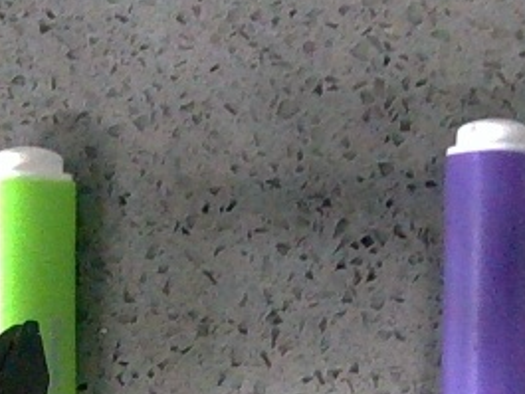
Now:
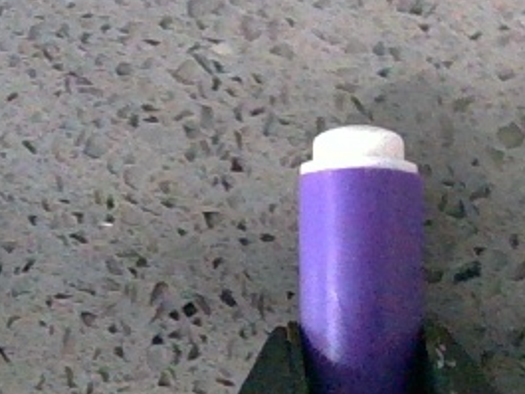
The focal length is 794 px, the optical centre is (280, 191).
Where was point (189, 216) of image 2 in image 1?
[366, 166]
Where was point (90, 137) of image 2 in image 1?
[281, 102]
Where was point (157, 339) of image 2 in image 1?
[341, 265]
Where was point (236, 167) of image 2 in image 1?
[404, 127]
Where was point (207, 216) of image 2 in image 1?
[380, 166]
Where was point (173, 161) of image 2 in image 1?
[351, 122]
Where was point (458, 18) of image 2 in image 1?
out of view
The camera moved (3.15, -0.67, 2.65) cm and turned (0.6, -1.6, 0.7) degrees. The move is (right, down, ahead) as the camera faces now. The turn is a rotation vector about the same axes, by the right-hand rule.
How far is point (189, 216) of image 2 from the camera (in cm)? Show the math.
Match in image 1: (366, 166)
Lens distortion: small
Corrected for the turn = (366, 166) rotated by (-0.6, 1.6, -0.7) degrees = (388, 173)
Disparity in x = 388 - 189 = 199 px
Pixels from centre = 388 - 280 = 108 px
Depth = (focal length * move right - pixels from centre * move ahead) / disparity = (794 * 3.15 - 108 * 2.65) / 199 = (2501.1 - 286.2) / 199 = 2214.9 / 199 = 11.1 cm
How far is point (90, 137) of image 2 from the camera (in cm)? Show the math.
Match in image 1: (281, 102)
Lens distortion: small
Corrected for the turn = (281, 102) rotated by (-0.6, 1.6, -0.7) degrees = (302, 110)
Disparity in x = 302 - 90 = 212 px
Pixels from centre = 302 - 280 = 22 px
Depth = (focal length * move right - pixels from centre * move ahead) / disparity = (794 * 3.15 - 22 * 2.65) / 212 = (2501.1 - 58.3) / 212 = 2442.8 / 212 = 11.5 cm
